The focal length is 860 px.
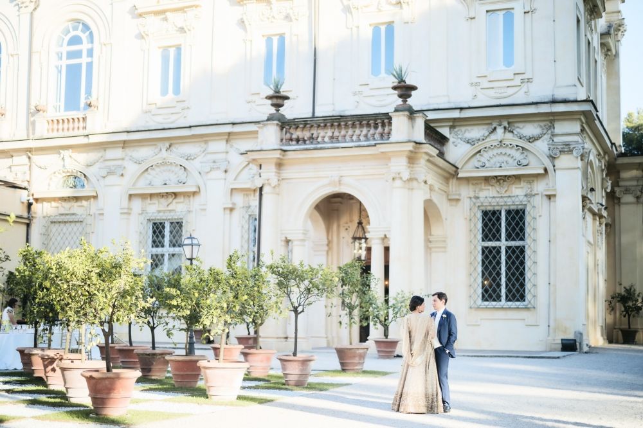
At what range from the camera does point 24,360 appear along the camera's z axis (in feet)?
47.7

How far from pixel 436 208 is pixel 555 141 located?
11.2 feet

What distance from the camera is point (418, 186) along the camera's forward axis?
65.9 feet

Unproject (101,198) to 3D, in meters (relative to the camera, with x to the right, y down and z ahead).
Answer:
(-6.74, -0.46, 26.23)

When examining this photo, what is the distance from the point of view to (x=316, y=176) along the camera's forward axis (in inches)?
831

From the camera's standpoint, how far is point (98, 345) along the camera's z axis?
52.1 ft

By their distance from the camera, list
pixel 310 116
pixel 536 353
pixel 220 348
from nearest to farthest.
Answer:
pixel 220 348
pixel 536 353
pixel 310 116

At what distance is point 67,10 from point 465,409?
70.1 feet

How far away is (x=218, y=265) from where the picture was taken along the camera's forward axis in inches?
964

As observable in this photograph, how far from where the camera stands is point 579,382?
557 inches

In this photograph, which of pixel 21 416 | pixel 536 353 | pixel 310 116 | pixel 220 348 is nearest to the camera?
pixel 21 416

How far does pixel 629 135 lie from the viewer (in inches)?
1473

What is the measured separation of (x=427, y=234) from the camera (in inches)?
896

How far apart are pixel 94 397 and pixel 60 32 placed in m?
20.3

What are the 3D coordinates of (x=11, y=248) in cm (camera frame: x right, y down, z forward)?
(-954, 106, 2638)

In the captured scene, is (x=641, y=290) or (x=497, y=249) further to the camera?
(x=641, y=290)

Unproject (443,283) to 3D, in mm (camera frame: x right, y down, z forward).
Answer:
(3164, 1811, 22266)

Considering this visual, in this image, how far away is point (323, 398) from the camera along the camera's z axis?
38.8 feet

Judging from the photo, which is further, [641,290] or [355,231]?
[641,290]

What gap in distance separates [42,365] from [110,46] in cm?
1538

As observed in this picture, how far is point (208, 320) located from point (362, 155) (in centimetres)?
971

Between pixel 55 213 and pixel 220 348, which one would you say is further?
pixel 55 213

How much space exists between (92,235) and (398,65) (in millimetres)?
10844
